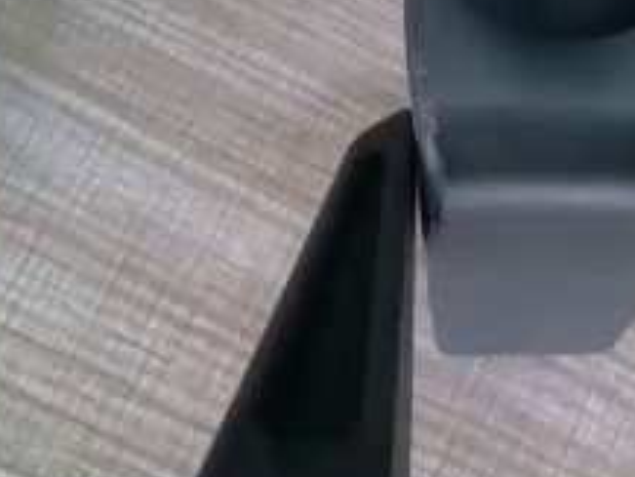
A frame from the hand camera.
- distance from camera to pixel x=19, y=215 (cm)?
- About 19.0 cm from the camera.
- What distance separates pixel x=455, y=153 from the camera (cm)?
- About 9.1 cm.
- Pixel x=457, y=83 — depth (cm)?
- Depth: 8.8 cm.
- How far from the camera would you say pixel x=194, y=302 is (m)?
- Looks like 0.190 m.
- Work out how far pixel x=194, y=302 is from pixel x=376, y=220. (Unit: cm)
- 9.6 cm
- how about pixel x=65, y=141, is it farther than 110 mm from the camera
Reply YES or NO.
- YES
